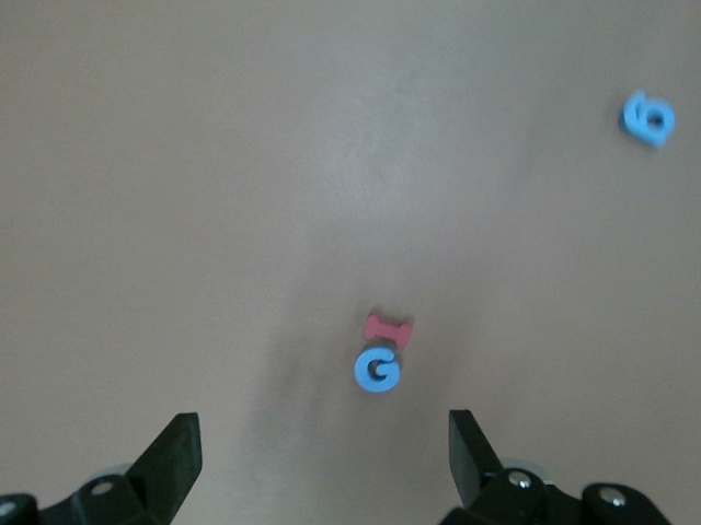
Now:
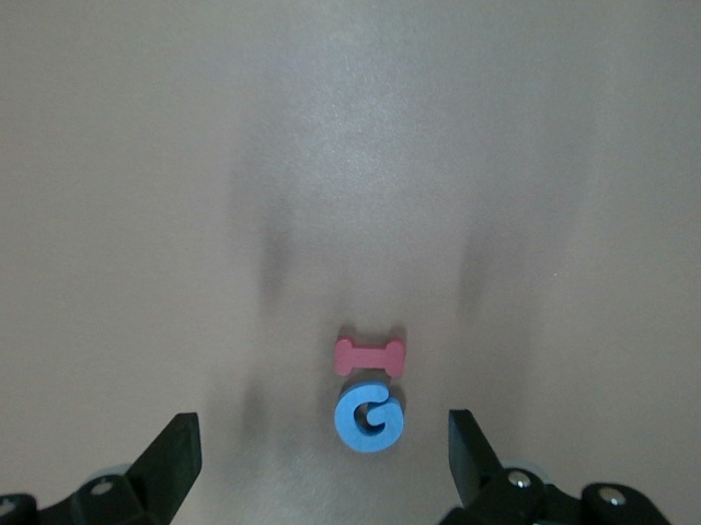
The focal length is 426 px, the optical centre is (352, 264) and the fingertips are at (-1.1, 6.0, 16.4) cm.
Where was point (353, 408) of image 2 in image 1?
[368, 361]
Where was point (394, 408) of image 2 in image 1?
[396, 367]
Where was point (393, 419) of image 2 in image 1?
[394, 373]
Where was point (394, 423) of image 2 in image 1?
[394, 376]
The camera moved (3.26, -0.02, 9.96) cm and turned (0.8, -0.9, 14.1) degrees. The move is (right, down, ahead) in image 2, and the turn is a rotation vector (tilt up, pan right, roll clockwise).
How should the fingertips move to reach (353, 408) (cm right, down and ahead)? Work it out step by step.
Match in image 1: (368, 361)
Lens distortion: small
With the camera's turn undone = (368, 361) rotated by (-0.8, 0.9, -14.1) degrees = (399, 360)
Disparity in y = 360 - 408 = -48 px
Pixels from centre = 360 - 264 = 96 px
Depth = (focal length * move down - pixels from centre * move ahead) / disparity = (426 * (-0.02) - 96 * 9.96) / (-48) = (-8.52 - 956.16) / (-48) = -964.68 / (-48) = 20.1 cm
Right of the camera = (x - centre x) * depth / focal length = (353 - 352) * 20.1 / 426 = 0.0 cm
Down from the camera = (y - centre y) * depth / focal length = (408 - 264) * 20.1 / 426 = 6.8 cm
From the fingertips = (right, down, depth) - fingertips = (0.0, 6.8, 20.1) - (-1.1, 6.0, 16.4) = (1.1, 0.8, 3.7) cm
If I closed now, would that point be between the fingertips? no
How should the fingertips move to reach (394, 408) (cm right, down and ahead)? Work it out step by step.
Match in image 1: (396, 367)
Lens distortion: small
With the camera's turn undone = (396, 367) rotated by (-0.8, 0.9, -14.1) degrees = (428, 359)
Disparity in y = 359 - 408 = -49 px
Pixels from centre = 359 - 264 = 95 px
Depth = (focal length * move down - pixels from centre * move ahead) / disparity = (426 * (-0.02) - 95 * 9.96) / (-49) = (-8.52 - 946.2) / (-49) = -954.72 / (-49) = 19.5 cm
Right of the camera = (x - centre x) * depth / focal length = (394 - 352) * 19.5 / 426 = 1.9 cm
Down from the camera = (y - centre y) * depth / focal length = (408 - 264) * 19.5 / 426 = 6.6 cm
From the fingertips = (right, down, depth) - fingertips = (1.9, 6.6, 19.5) - (-1.1, 6.0, 16.4) = (3.0, 0.6, 3.1) cm
If I closed now, would that point be between the fingertips? no
